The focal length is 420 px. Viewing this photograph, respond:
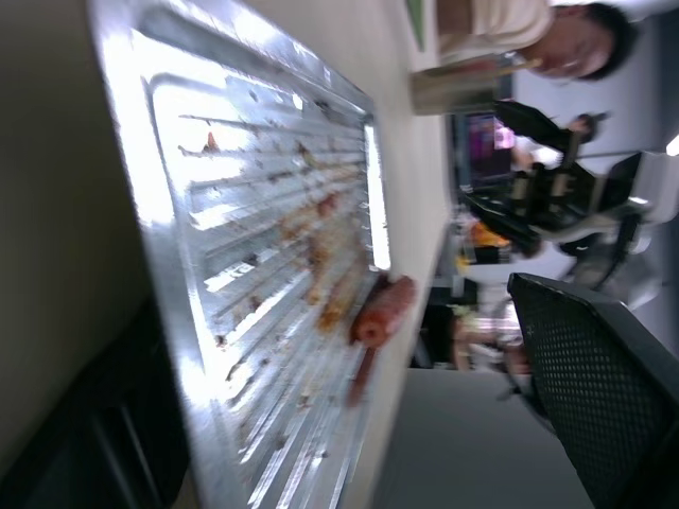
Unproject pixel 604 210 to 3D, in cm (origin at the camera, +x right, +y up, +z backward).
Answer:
(19.0, 3.3, -29.7)

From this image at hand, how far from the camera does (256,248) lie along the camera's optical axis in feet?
0.375

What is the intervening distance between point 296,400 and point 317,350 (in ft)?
0.076

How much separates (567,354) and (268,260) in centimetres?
7.8

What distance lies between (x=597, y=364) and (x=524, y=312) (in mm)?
25

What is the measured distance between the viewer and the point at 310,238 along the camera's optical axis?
152 millimetres

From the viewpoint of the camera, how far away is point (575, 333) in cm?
7.4

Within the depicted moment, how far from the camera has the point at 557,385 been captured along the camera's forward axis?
0.078 m

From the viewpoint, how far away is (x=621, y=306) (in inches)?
2.80

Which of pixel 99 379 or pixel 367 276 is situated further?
pixel 367 276

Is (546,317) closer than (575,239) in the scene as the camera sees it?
Yes

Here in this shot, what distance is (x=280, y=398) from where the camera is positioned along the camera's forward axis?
120mm

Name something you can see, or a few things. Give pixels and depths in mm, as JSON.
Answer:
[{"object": "tray", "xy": [266, 275], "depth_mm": 120}]

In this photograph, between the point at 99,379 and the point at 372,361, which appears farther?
the point at 372,361

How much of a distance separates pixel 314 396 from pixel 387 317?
0.059 meters

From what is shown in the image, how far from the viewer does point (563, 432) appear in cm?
7.7

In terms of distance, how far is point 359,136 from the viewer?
0.725 ft

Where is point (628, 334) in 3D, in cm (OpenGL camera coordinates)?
(4.6, -1.2, -6.5)
